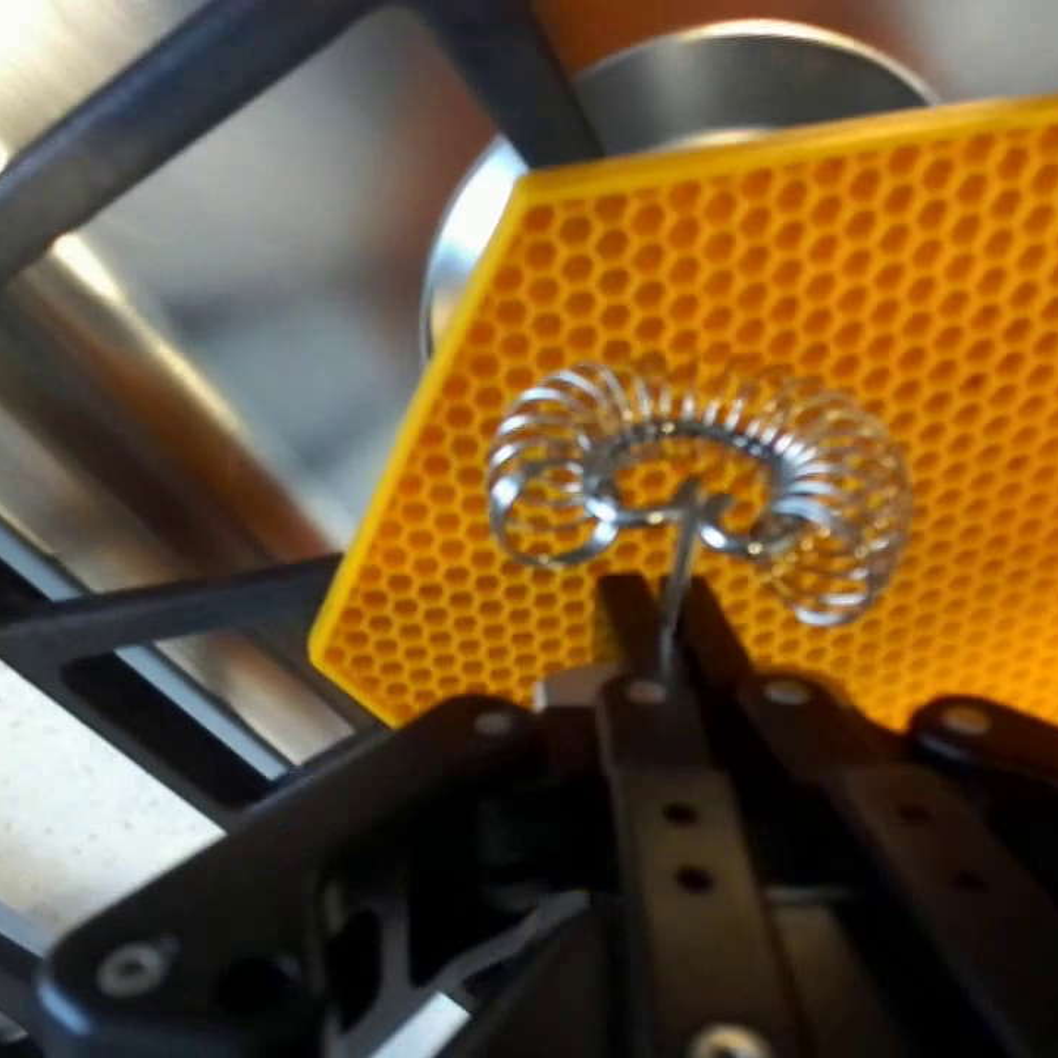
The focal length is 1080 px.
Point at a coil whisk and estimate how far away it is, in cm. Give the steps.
Position in the image: (601, 423)
Opposite edges: (489, 456), (909, 514)
Span in the image = sqrt((909 - 489)^2 + (514 - 456)^2) = 424 px
True span: about 6.6 cm
Distance = focal length * true span / span in the image = 1080 * 6.6 / 424 = 16.8 cm
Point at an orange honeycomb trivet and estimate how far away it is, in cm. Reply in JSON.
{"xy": [1007, 262], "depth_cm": 15.8}
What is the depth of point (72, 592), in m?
0.22
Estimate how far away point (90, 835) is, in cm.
31.7
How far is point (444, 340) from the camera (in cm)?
16.7
